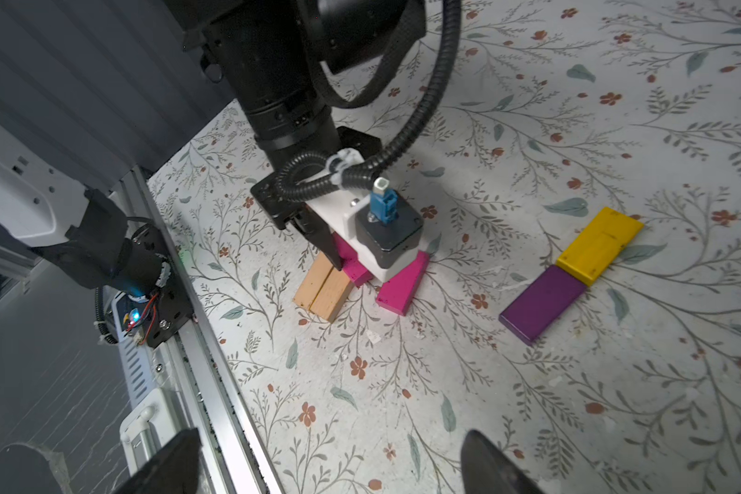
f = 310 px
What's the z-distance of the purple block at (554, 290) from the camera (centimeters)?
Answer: 24.9
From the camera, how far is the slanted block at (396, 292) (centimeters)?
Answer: 29.6
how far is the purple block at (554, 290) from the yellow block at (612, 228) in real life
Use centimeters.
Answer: 6.7
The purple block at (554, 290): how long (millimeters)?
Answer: 63
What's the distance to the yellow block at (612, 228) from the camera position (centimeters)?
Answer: 25.1
